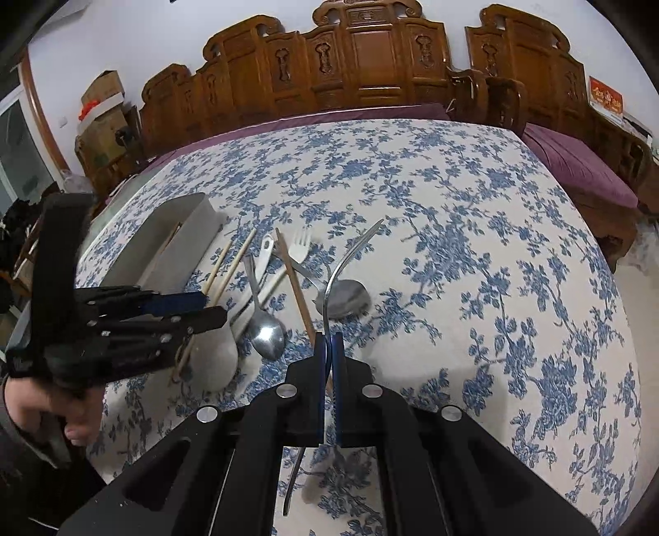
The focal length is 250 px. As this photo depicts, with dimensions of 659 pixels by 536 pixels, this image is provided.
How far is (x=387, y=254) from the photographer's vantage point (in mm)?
248

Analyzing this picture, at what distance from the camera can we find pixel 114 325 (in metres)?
0.11

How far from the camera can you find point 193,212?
0.28 metres

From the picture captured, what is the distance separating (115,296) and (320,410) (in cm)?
18.9

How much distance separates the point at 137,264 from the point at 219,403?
267 millimetres

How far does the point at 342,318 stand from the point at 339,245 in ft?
0.29

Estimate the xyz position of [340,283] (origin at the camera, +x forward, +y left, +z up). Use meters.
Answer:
(0.217, -0.010, -0.005)

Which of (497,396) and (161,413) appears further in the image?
(161,413)

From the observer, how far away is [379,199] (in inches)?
12.16

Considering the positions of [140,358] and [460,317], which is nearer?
[140,358]

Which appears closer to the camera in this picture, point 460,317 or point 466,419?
point 466,419

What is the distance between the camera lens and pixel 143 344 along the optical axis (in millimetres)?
109

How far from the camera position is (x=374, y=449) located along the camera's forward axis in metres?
0.14

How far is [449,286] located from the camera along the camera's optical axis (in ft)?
0.69

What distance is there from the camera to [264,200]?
1.195 ft

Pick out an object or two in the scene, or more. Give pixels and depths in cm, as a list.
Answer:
- metal fork [350,256]: 25.1 cm
- blue-flowered cloth [474,248]: 23.1 cm

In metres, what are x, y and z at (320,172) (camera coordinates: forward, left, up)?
(0.383, 0.012, 0.169)

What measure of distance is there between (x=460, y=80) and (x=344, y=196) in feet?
2.52
